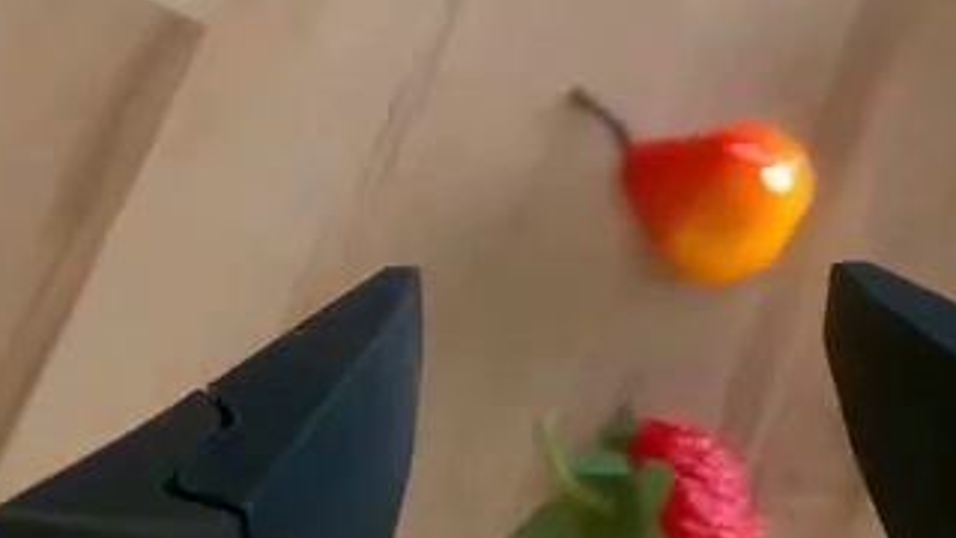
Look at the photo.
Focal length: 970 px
If you crop this photo a little at a time from the top edge, which of the stem at pixel (601, 115) or the strawberry at pixel (658, 509) gets cut off first?
Answer: the stem
If something struck the strawberry at pixel (658, 509) on its right as seen in the photo, would the strawberry at pixel (658, 509) move toward the edge or the middle of the frame?
Answer: the middle
